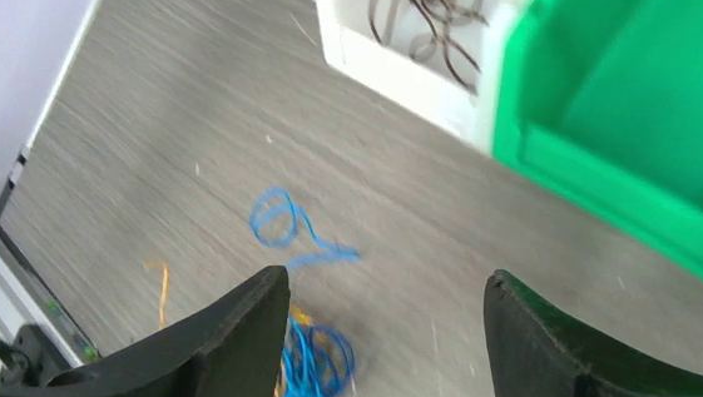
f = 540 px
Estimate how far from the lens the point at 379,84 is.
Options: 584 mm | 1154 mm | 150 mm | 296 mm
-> 296 mm
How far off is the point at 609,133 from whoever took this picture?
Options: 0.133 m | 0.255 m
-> 0.255 m
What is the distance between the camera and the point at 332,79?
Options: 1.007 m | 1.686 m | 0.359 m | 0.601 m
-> 0.359 m
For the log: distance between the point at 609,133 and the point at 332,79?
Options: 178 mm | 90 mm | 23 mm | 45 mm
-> 178 mm
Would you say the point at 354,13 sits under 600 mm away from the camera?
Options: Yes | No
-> Yes
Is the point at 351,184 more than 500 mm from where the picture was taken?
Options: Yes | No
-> No
